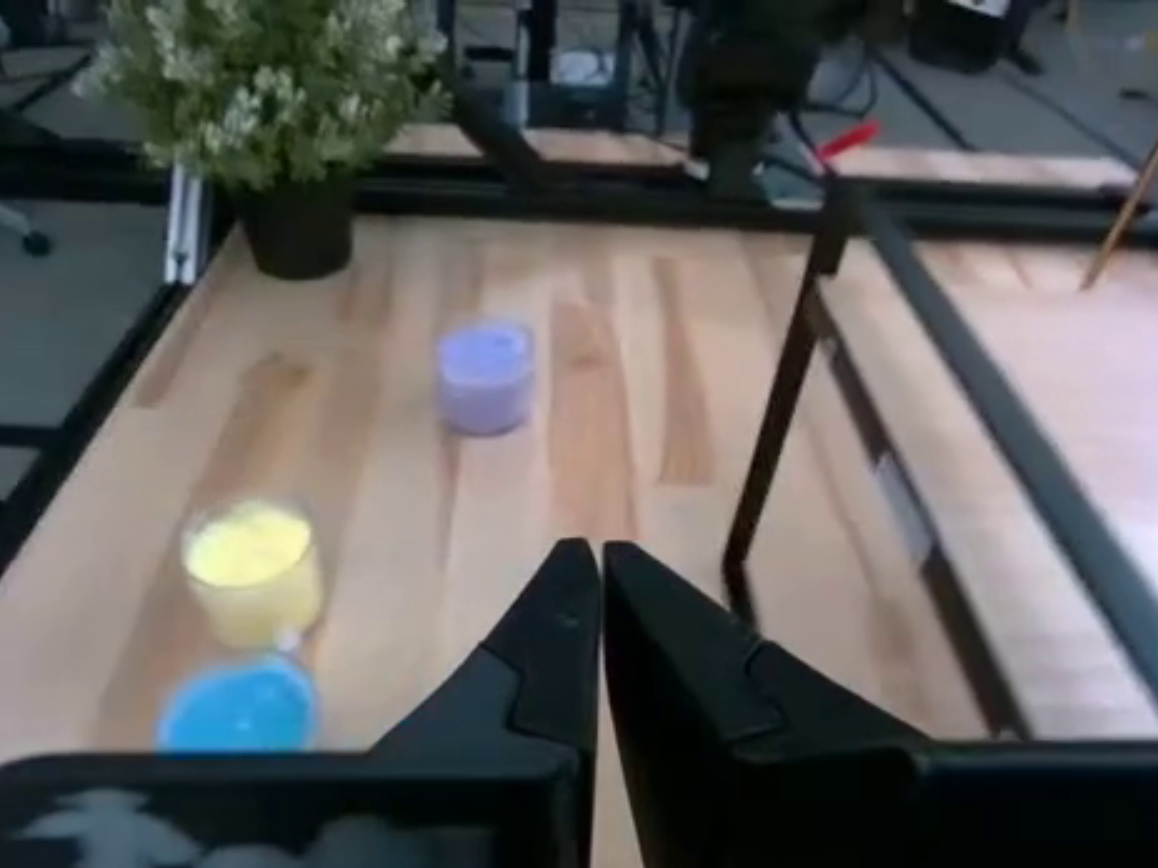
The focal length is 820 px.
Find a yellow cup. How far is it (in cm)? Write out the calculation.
Pixel: (253, 571)
Opposite edges: (188, 574), (318, 574)
Span in the image = 318 - 188 = 130 px
Actual span ≈ 4.6 cm
Depth = focal length * actual span / span in the image = 820 * 4.6 / 130 = 29.0 cm
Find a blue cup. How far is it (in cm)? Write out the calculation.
Pixel: (243, 711)
Opposite edges: (168, 704), (316, 704)
Span in the image = 316 - 168 = 148 px
Actual span ≈ 4.7 cm
Depth = focal length * actual span / span in the image = 820 * 4.7 / 148 = 26.0 cm
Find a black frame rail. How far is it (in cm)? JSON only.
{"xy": [859, 213], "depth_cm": 23.4}
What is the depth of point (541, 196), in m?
0.601
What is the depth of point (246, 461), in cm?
40.0
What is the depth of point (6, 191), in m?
0.602
